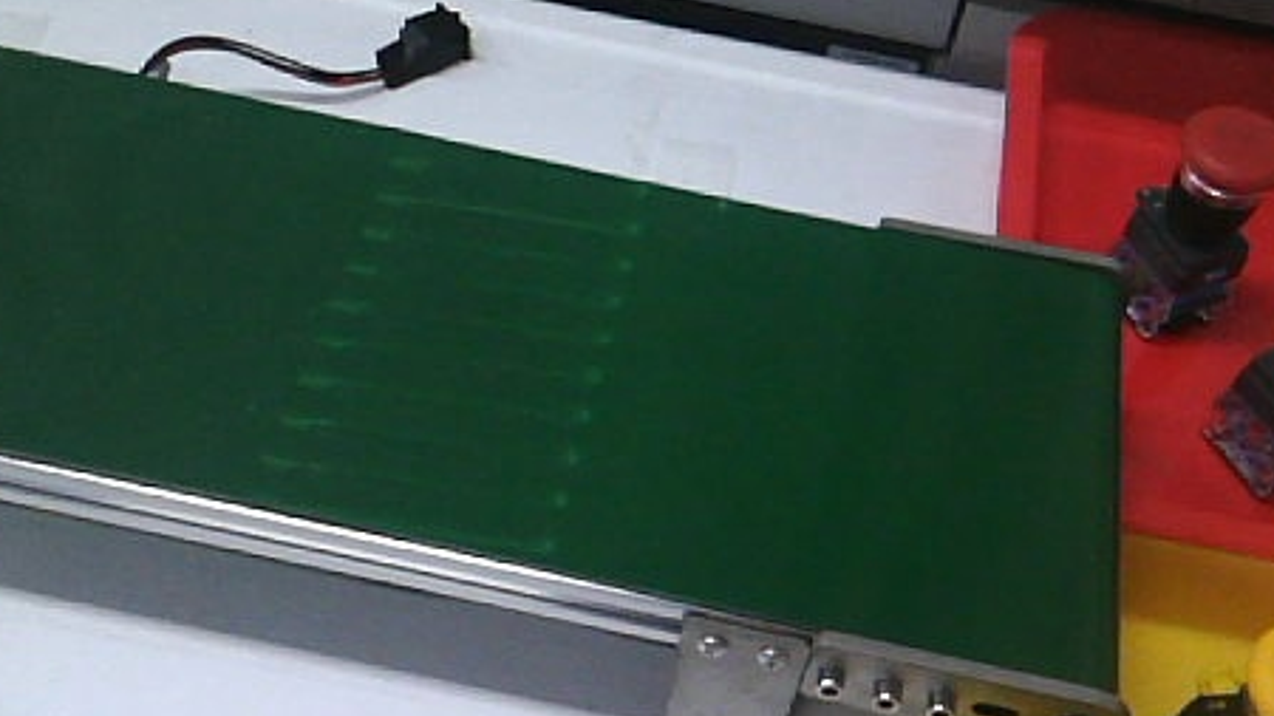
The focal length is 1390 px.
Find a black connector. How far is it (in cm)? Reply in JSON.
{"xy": [431, 43], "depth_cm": 55.5}
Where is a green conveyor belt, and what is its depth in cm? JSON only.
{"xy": [697, 400], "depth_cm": 38.9}
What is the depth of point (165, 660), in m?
0.41
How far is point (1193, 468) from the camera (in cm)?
47.2
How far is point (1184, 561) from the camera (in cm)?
42.4
